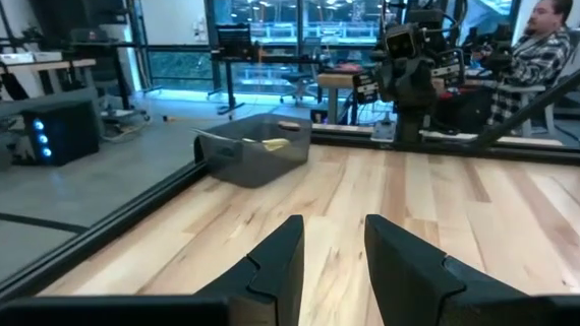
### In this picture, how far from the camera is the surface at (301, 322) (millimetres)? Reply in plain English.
The distance from the camera to the surface at (301, 322) is 295 millimetres.

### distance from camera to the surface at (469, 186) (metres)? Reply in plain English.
The distance from the camera to the surface at (469, 186) is 0.550 metres.

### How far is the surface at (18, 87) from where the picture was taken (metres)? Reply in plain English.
The distance between the lens and the surface at (18, 87) is 2.945 metres.

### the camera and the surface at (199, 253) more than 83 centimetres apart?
no

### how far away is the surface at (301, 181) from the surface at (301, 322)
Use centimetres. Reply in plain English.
In the real scene, the surface at (301, 322) and the surface at (301, 181) are separated by 31.3 centimetres, point to point.

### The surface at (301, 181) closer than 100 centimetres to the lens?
yes

